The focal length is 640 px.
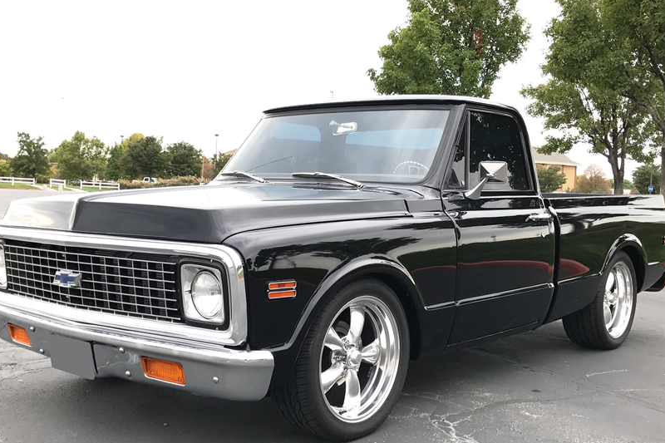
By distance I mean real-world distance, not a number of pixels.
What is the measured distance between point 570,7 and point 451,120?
44.9ft

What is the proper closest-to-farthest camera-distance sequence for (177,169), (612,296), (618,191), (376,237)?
(376,237)
(612,296)
(618,191)
(177,169)

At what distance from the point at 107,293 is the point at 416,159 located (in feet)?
6.27

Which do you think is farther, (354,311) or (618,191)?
(618,191)

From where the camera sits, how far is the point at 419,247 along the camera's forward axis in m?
3.38

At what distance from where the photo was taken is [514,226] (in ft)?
13.5

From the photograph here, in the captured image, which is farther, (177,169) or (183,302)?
(177,169)

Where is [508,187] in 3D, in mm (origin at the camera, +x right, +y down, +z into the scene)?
(1169, -227, 4284)

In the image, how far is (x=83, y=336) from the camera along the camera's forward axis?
2.85 metres

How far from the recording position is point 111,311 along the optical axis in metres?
2.89

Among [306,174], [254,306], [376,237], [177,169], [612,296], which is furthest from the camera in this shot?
[177,169]

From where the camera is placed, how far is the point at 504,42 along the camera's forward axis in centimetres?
2023

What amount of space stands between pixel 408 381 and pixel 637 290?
269 centimetres

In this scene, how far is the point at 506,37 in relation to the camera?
20.3 metres

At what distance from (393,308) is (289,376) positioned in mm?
722

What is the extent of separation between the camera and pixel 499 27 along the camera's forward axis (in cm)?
2004

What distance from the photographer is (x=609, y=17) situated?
48.6 feet

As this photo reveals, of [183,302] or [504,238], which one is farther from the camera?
[504,238]

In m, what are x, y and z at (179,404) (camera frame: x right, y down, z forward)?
(-0.87, 1.03, 3.64)

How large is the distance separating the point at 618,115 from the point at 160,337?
92.3ft

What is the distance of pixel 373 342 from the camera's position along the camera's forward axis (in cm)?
335

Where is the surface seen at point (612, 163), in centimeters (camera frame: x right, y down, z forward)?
(1252, -261, 2886)

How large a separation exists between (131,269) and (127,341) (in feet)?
1.00
